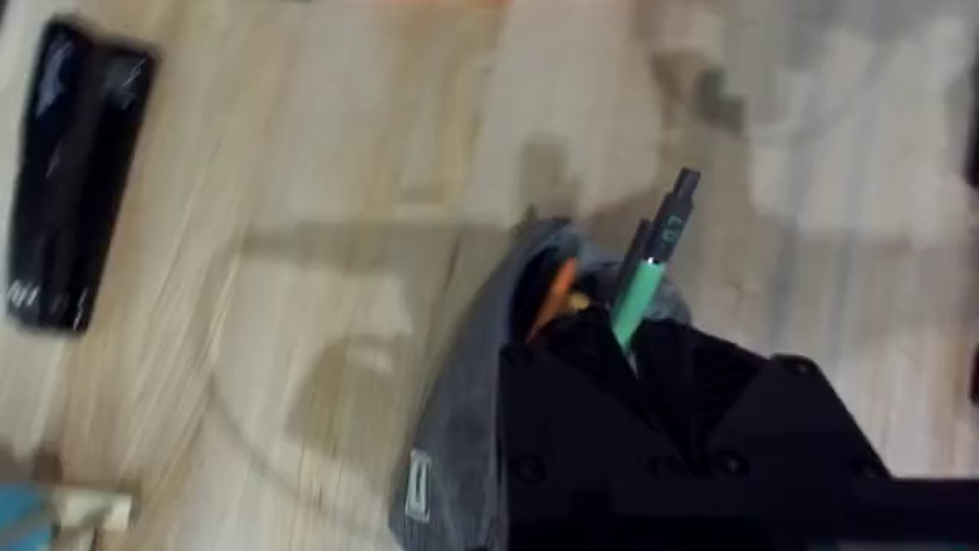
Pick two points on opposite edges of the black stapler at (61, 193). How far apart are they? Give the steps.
Actual span: about 17.1 cm
Endpoints: (27, 328), (102, 39)
Apparent span = sqrt((102 - 27)^2 + (328 - 39)^2) = 299 px
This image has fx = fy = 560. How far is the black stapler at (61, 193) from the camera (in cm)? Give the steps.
Distance from the camera = focal length * actual span / apparent span = 560 * 17.1 / 299 = 32.0 cm
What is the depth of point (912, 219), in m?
0.430
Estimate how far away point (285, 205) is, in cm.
37.2
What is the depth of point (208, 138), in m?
0.369
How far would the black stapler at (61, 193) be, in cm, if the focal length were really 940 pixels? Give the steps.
Distance from the camera = focal length * actual span / apparent span = 940 * 17.1 / 299 = 53.8 cm
